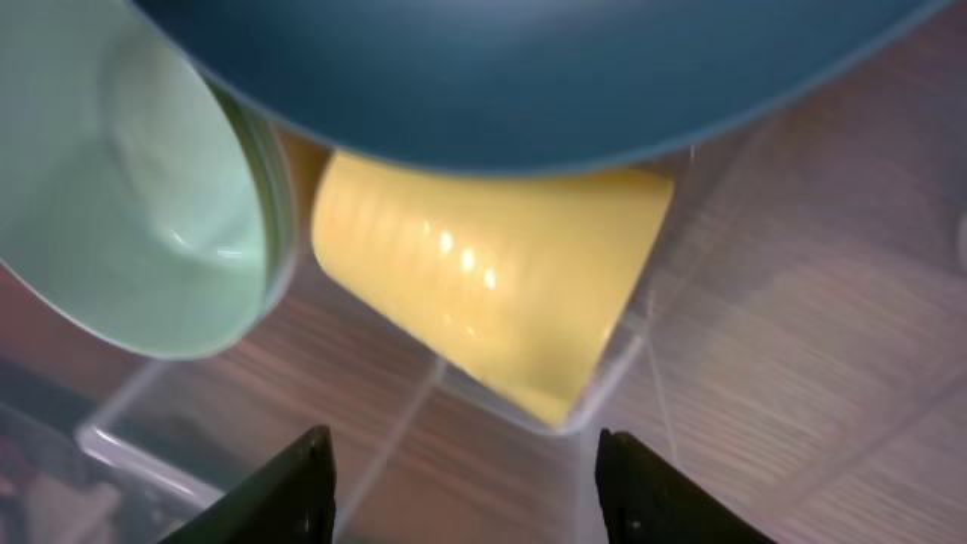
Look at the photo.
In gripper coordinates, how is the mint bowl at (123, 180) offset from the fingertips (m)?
Left by 0.147 m, up by 0.022 m, forward by 0.124 m
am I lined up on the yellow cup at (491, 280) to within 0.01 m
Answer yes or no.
No
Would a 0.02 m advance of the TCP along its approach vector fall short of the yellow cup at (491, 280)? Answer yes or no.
Yes
